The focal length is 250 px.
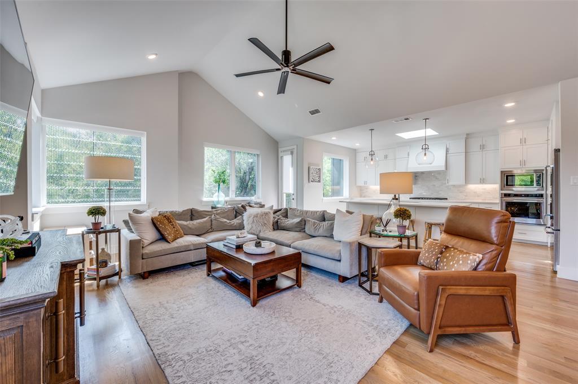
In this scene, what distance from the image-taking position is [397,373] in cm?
162

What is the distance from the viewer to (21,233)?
4.83ft

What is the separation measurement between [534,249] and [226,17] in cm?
661

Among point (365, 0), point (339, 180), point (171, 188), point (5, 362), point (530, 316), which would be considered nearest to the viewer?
point (5, 362)

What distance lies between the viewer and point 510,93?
3.59 meters

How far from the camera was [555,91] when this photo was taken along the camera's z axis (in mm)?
3525

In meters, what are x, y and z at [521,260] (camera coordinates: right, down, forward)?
(3.80, 1.11, 4.02)

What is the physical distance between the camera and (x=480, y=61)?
3170mm

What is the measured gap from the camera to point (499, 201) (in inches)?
209

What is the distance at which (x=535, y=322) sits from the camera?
219 cm

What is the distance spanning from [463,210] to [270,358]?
2204mm

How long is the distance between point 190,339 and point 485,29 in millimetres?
4351

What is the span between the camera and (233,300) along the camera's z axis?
8.53 ft

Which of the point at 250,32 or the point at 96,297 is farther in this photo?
the point at 250,32

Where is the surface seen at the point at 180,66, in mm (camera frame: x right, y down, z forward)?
(-2110, -2433, 4777)

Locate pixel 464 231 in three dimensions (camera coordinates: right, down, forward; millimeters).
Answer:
(1649, 372, 2314)

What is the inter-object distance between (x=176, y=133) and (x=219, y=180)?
1339mm

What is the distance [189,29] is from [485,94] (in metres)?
4.35

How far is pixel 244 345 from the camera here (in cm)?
188

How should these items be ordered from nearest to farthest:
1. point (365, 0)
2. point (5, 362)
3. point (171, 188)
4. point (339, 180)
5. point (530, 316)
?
1. point (5, 362)
2. point (530, 316)
3. point (365, 0)
4. point (171, 188)
5. point (339, 180)

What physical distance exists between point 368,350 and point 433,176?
20.3 ft

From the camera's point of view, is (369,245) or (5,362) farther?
(369,245)

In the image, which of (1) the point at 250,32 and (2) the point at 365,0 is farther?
(1) the point at 250,32
